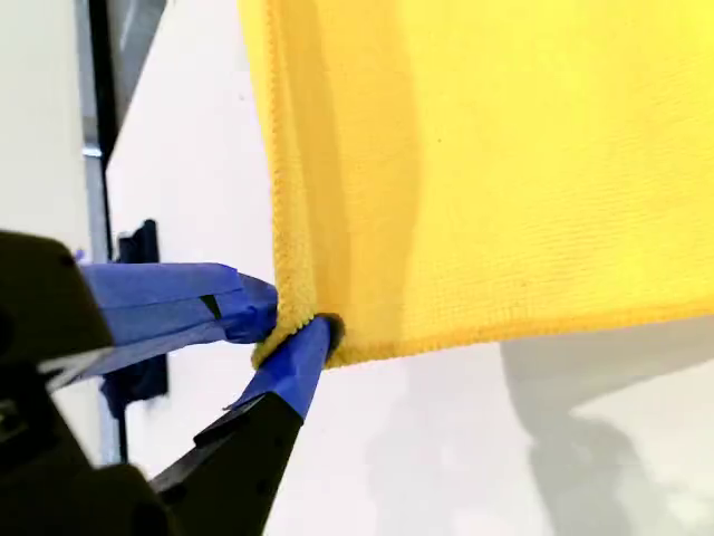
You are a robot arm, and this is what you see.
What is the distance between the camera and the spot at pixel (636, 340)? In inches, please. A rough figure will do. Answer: That's 7 inches.
